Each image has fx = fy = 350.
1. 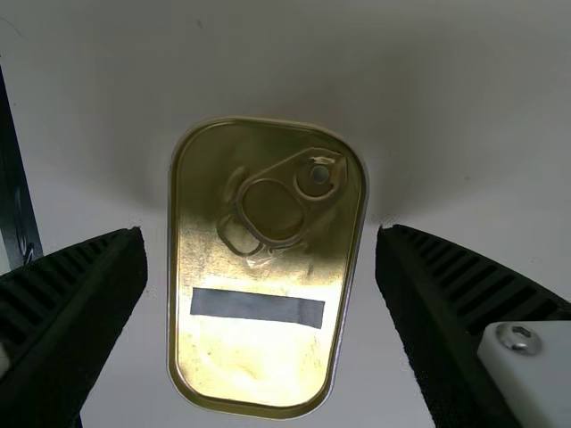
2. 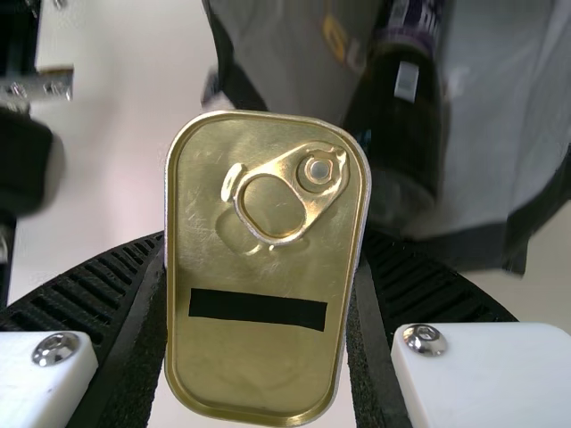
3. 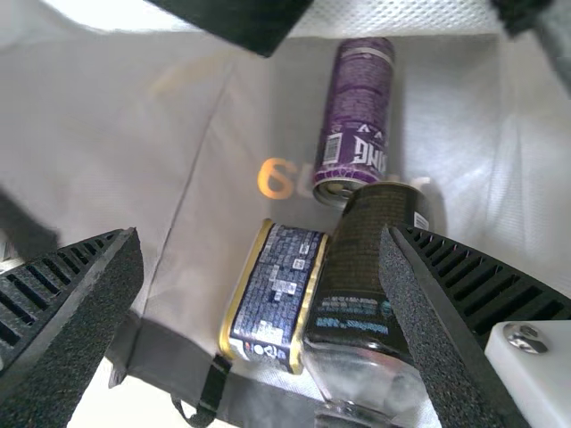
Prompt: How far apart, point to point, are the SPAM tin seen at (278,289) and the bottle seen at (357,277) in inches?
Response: 2.0 inches

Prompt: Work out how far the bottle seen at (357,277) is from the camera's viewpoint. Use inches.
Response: 8.2 inches

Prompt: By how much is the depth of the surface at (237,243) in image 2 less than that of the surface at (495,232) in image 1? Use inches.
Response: 2.1 inches

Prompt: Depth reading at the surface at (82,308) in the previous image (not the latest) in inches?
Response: 3.1 inches

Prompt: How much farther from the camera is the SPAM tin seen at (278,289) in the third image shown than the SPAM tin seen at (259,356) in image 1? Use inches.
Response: 4.1 inches

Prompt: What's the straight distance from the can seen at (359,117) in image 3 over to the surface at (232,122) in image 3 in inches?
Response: 4.8 inches

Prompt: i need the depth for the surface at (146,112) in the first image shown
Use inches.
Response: 5.6 inches

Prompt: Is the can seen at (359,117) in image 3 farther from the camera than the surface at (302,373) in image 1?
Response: yes

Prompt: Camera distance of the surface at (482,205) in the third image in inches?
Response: 10.9 inches

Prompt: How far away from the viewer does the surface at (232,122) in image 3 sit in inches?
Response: 12.9 inches

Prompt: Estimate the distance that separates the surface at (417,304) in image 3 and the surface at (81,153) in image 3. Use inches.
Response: 15.6 inches

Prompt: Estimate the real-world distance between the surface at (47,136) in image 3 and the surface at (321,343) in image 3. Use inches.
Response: 15.4 inches

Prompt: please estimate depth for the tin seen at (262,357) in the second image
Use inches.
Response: 4.0 inches

